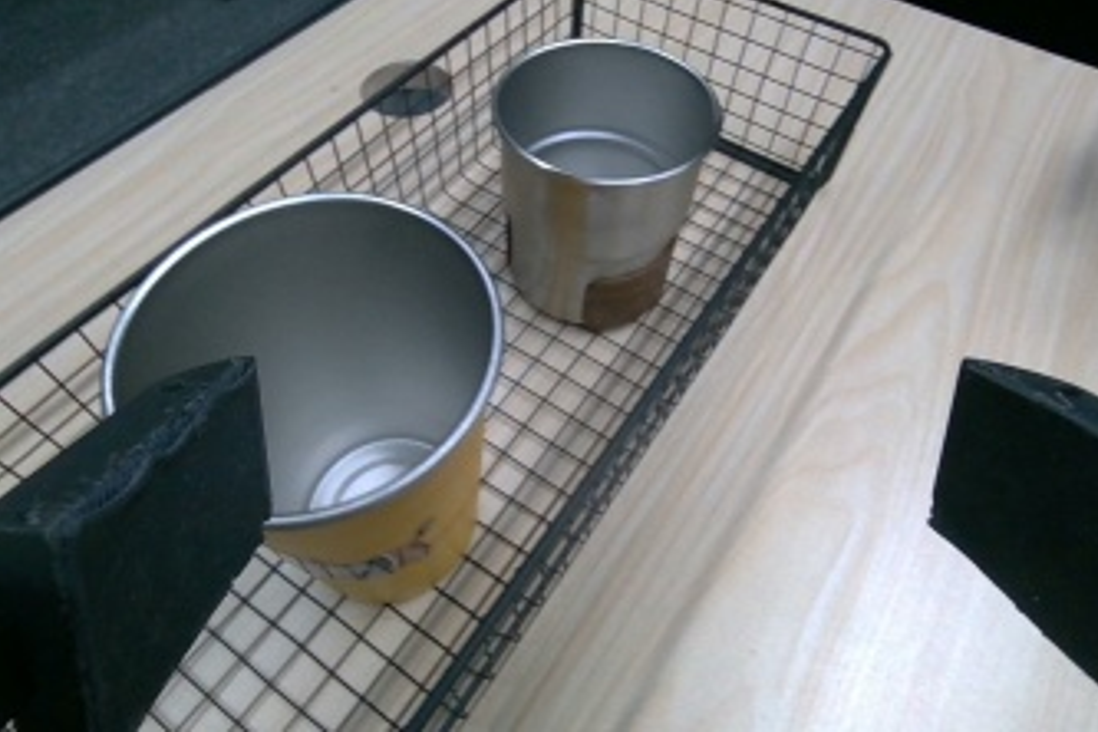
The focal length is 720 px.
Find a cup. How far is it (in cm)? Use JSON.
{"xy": [608, 113], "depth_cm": 28.4}
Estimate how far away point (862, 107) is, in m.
0.299
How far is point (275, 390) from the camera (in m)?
0.219
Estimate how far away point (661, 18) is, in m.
0.430
